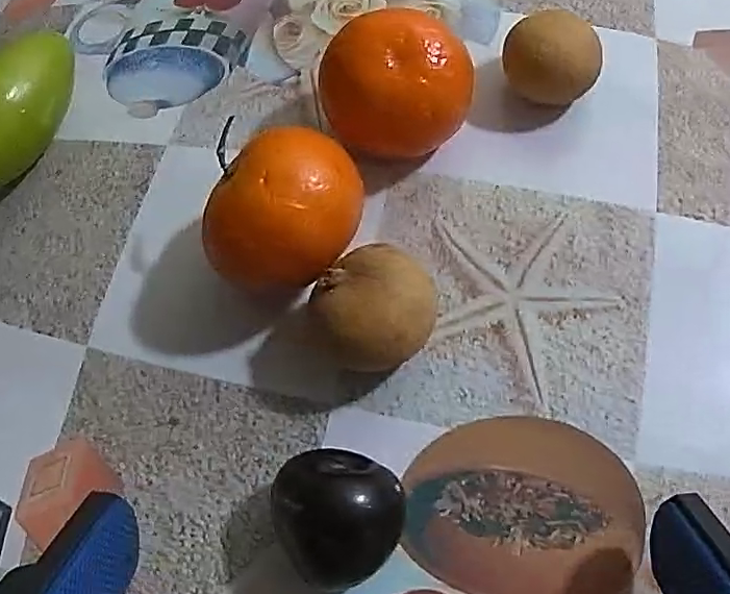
**Depth estimate for point x=377, y=132, please.**
14.1 cm

**Give the depth of point x=311, y=71 relative to the camera.**
17.6 cm

**Point x=377, y=132 is how far from point x=286, y=283?**
4.1 cm

**Depth of point x=174, y=472 from the viewer?**
13.7 cm

